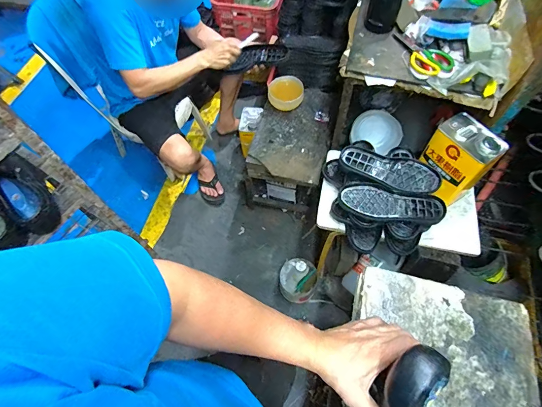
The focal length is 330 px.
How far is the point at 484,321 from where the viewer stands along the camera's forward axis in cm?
68.3

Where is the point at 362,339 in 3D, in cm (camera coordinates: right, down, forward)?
(13.1, 19.4, 47.3)

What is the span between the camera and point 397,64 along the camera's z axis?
0.902m

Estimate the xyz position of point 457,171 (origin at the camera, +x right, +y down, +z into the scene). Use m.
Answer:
(0.507, -0.086, 0.898)

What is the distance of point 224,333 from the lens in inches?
15.67

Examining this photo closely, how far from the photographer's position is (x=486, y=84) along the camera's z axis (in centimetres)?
84.8

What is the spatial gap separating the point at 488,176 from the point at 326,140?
648mm

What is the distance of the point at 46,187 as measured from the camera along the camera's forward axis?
800 millimetres

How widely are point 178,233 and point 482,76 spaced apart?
126.6cm

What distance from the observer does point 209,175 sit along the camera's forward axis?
1.560m

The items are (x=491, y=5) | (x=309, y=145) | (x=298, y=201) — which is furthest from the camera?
(x=298, y=201)

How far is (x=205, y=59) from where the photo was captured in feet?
3.535

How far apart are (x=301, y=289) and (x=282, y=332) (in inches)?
34.72

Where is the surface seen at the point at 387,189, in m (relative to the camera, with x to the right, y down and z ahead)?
(0.327, -0.039, 0.925)

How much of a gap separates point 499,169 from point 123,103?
150.3 cm

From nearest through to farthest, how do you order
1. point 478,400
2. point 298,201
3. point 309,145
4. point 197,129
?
point 478,400, point 309,145, point 298,201, point 197,129

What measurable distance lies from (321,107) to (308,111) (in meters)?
0.060

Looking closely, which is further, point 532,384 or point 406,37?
point 406,37

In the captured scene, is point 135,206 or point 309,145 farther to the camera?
point 135,206

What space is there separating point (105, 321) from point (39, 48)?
53.70 inches

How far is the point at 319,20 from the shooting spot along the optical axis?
1422 mm

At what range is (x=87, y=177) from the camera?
166.1 cm

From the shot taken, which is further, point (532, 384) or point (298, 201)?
point (298, 201)
